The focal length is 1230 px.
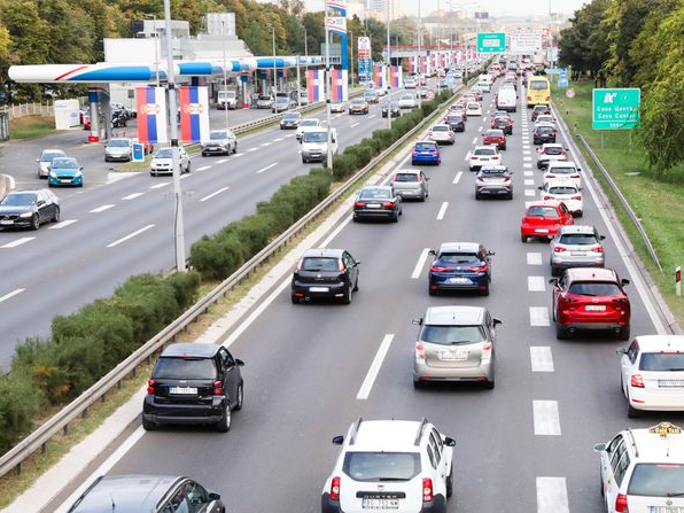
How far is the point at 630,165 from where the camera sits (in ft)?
225

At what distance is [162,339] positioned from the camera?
2618cm

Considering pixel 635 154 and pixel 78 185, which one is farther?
pixel 635 154

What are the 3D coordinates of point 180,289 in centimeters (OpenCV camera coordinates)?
(-384, 79, 2940)

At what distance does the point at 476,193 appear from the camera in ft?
176

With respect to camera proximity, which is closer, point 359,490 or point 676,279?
point 359,490

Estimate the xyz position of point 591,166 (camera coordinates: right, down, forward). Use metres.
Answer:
(13.41, -4.81, 66.10)

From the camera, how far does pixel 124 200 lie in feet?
185

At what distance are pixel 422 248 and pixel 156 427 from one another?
70.0ft

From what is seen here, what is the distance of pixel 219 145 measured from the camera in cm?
7674

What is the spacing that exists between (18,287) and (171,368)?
15955mm

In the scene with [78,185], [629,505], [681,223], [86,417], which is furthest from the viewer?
[78,185]

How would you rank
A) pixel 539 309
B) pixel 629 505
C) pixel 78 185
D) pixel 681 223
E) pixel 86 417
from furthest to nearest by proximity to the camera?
pixel 78 185 → pixel 681 223 → pixel 539 309 → pixel 86 417 → pixel 629 505

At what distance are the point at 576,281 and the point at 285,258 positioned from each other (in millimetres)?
14061

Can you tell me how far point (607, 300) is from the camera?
89.0 ft

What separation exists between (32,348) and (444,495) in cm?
966

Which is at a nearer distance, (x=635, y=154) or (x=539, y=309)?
(x=539, y=309)

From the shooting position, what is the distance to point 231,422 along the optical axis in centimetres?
2186

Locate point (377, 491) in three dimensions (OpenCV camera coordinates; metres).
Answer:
(0.44, 2.95, 15.46)

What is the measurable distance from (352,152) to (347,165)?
3824 millimetres

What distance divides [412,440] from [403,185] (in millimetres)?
37396

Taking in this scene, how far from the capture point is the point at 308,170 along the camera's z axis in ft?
219

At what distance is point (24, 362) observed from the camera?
72.5 feet
